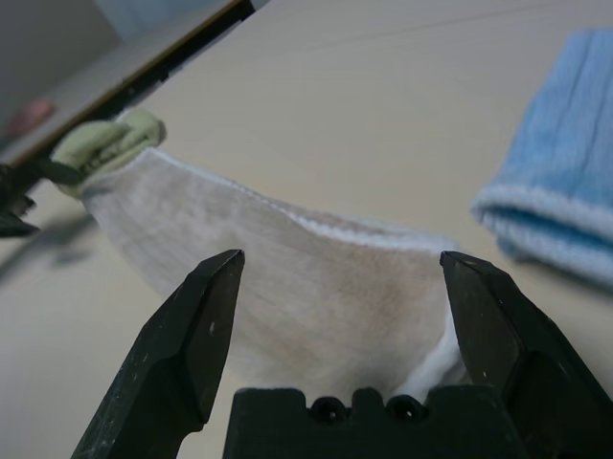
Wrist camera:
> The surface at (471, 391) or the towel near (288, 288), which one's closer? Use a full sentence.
In this photo, of the towel near (288, 288) and the surface at (471, 391), the one closer to the camera is the surface at (471, 391).
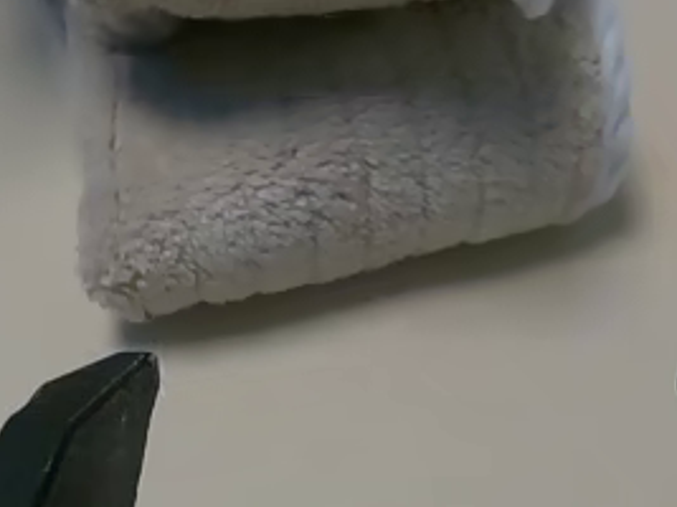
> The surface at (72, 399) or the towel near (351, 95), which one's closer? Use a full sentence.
In this photo, of the towel near (351, 95) and the surface at (72, 399), the one closer to the camera is the surface at (72, 399).
